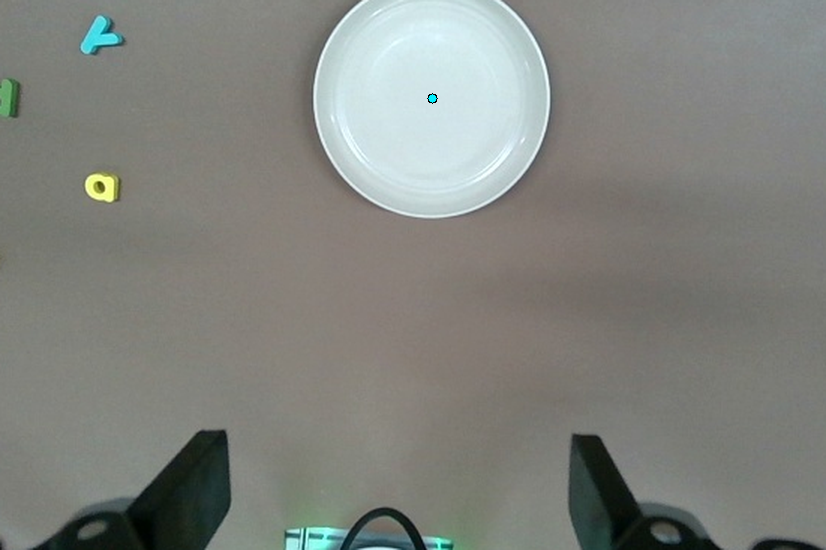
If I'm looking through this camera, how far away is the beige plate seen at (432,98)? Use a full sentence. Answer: Looking through the camera, the beige plate seen at (432,98) is about 504 millimeters away.
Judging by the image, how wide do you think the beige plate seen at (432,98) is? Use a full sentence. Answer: The true width of the beige plate seen at (432,98) is 198 millimeters.
